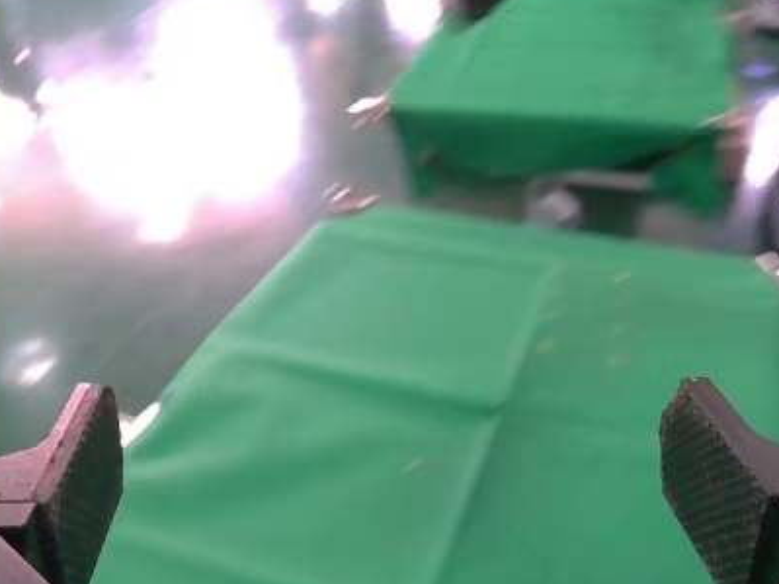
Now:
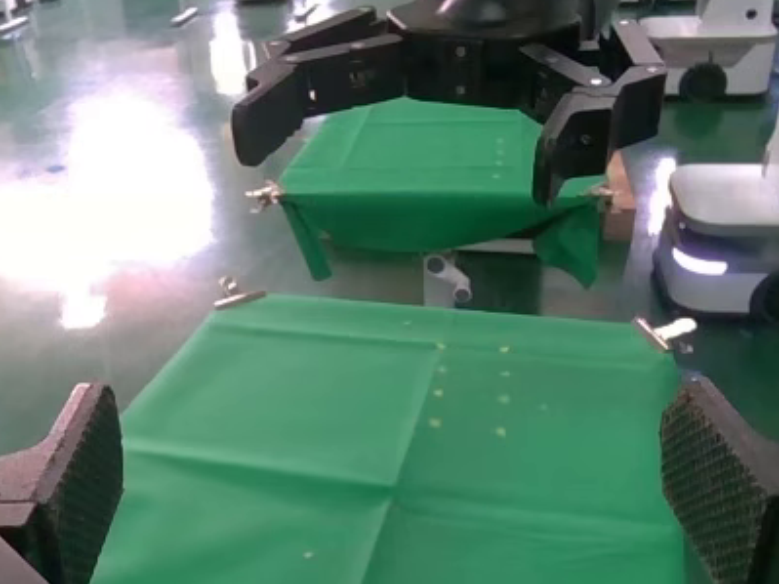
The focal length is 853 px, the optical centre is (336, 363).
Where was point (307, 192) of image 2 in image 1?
[416, 106]
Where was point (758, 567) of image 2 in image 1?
on the gripper
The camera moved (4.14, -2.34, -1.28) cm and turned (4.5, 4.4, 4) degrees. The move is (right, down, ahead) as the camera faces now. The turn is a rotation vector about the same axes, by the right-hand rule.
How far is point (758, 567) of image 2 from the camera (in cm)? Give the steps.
Match in image 1: it moves with the camera, so can't triangulate
Depth ≈ 12.1 cm
